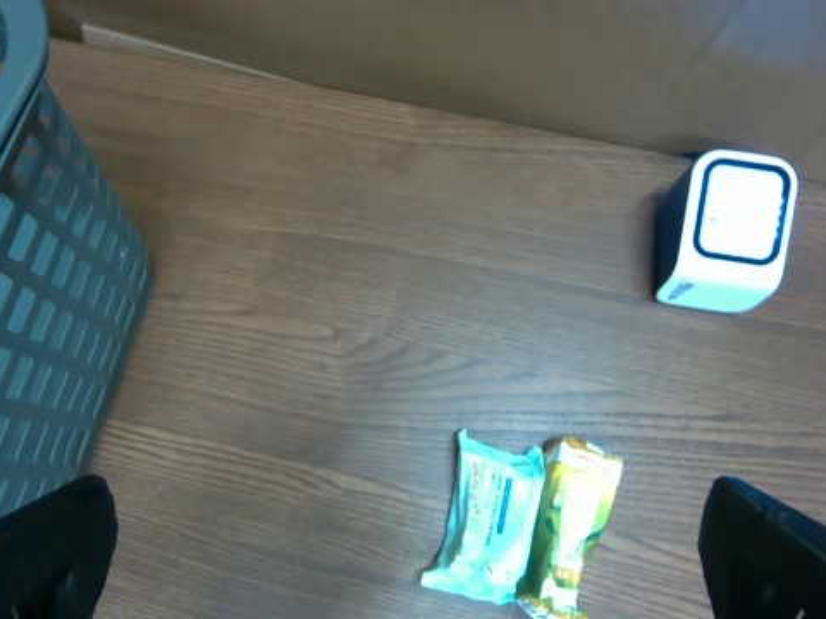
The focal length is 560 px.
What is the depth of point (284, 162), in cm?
56.8
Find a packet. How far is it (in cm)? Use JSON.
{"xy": [477, 573], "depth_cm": 43.0}
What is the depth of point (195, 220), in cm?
54.8
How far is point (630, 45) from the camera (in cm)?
47.3
